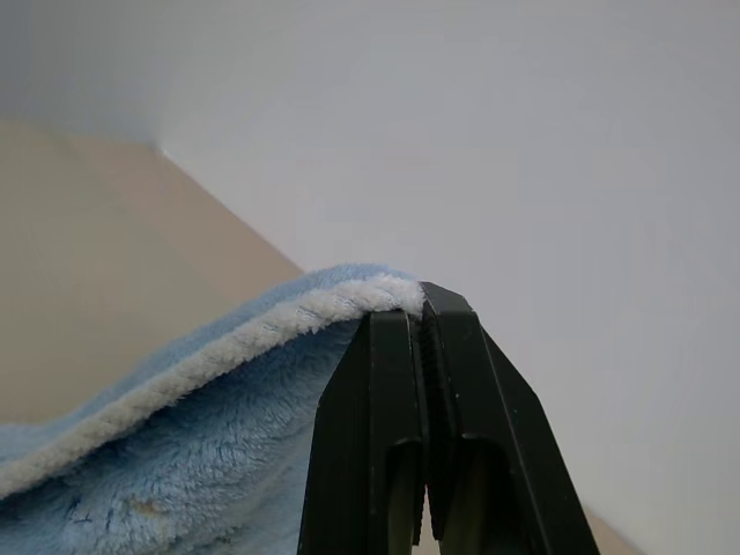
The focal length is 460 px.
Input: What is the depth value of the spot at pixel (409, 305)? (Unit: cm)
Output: 8.2 centimetres.
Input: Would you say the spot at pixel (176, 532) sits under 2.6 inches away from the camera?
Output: No.
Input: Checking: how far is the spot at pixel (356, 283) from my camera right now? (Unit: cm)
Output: 8.4 centimetres.
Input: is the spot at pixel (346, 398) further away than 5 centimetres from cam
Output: Yes.
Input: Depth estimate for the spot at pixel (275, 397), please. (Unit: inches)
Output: 3.5 inches.
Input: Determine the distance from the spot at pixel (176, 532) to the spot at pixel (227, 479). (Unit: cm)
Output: 1.9 centimetres.
